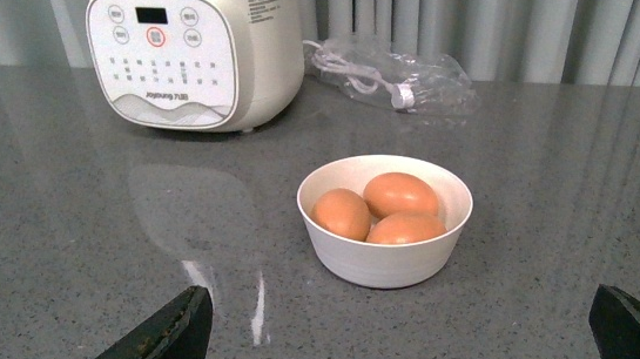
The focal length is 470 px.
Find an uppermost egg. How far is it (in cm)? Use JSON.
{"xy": [393, 191], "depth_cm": 34.5}
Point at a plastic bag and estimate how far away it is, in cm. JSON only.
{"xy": [375, 76], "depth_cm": 64.6}
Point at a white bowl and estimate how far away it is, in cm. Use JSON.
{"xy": [378, 265], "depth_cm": 28.8}
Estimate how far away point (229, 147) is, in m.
0.499
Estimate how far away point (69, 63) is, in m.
0.768
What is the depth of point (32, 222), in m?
0.374
